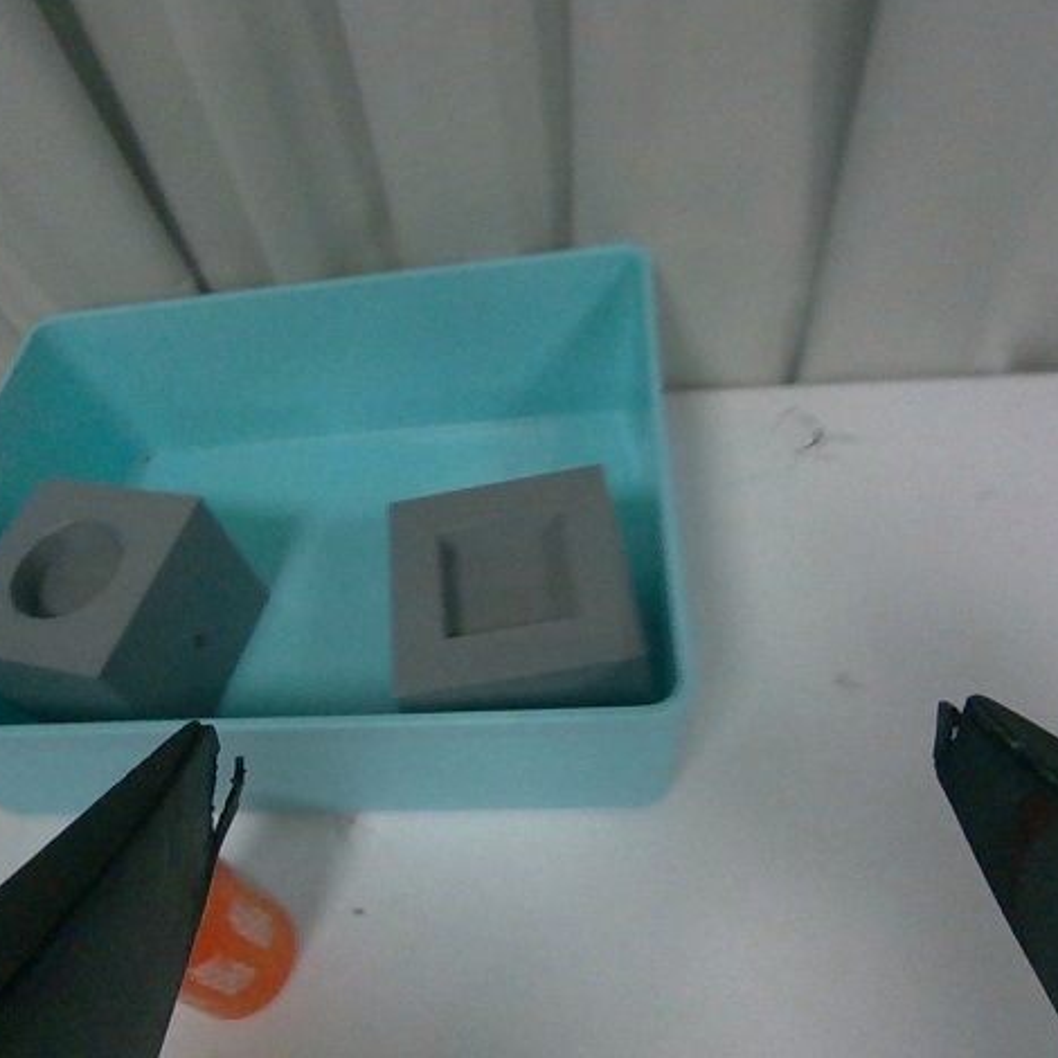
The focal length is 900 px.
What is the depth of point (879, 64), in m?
0.327
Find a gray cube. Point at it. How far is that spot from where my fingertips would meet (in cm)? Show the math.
Where the fingertips would meet: at (542, 730), depth ≈ 10.0 cm
Gray cube: at (113, 606), depth ≈ 36.1 cm
Ahead = object depth - fingertip depth = 36.1 - 10.0 = 26.1 cm
Right of the fingertips ≈ -15.3 cm
Down from the fingertips ≈ 0.9 cm
Straight-line distance = √(ahead² + right² + down²) = √(26.1² + (-15.3)² + 0.9²) = 30.3 cm
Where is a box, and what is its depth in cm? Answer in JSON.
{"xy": [302, 406], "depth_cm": 49.8}
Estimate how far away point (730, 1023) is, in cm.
30.7
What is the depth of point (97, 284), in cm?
46.2
